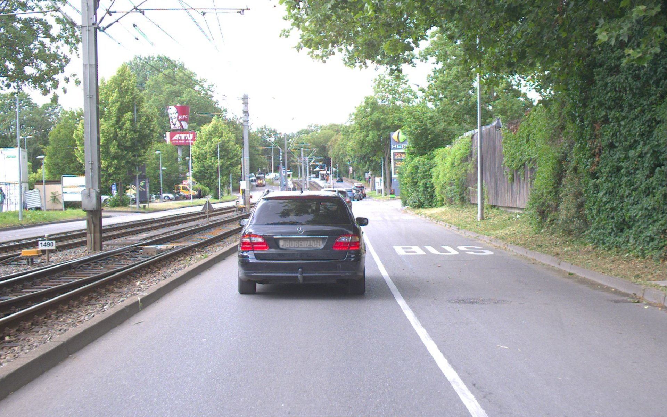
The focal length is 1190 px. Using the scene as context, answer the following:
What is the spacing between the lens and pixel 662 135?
19727 mm

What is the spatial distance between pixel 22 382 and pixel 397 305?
7530 millimetres

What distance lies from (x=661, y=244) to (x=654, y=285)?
10.6 feet

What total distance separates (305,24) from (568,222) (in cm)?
901

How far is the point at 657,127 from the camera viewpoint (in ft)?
65.0

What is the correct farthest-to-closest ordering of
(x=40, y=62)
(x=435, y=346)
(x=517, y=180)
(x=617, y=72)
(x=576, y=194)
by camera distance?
(x=40, y=62)
(x=517, y=180)
(x=576, y=194)
(x=617, y=72)
(x=435, y=346)

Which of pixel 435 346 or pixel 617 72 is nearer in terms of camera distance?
pixel 435 346

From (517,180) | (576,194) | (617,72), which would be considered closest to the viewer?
(617,72)

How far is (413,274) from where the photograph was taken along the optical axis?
2131 centimetres

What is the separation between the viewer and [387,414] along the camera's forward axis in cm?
817

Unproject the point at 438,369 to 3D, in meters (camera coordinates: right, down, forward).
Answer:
(0.92, 1.41, 10.22)

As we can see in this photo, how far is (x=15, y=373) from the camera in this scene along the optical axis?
8947mm

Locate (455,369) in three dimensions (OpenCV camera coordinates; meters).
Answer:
(1.06, 1.40, 10.17)

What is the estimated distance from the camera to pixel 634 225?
21.7 meters

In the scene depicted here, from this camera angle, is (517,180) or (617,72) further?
(517,180)

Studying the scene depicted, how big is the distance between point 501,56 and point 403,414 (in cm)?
1728

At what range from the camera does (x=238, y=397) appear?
8738mm

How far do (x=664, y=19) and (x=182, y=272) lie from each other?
8936 millimetres

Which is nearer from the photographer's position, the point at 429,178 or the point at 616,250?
the point at 616,250

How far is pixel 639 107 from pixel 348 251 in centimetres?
734

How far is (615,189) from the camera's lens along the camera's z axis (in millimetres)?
22247

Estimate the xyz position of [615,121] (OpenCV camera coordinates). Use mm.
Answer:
(5449, -1579, 22789)

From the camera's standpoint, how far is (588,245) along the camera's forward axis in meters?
25.7
